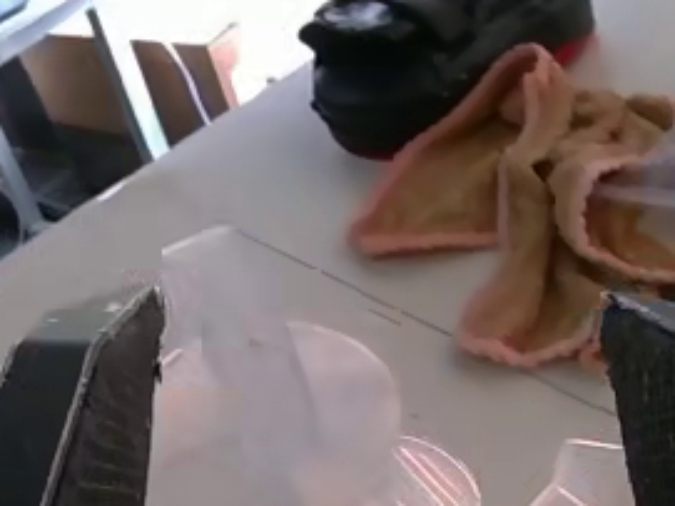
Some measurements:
The point at x=18, y=275 is how far from the camera?
=> approximately 715 mm
Depth order question: does the point at x=230, y=130 come after the point at x=427, y=133 going away from the camera? Answer yes or no.
=> yes
between the point at x=235, y=208 and the point at x=145, y=360 which is further from camera
=> the point at x=235, y=208
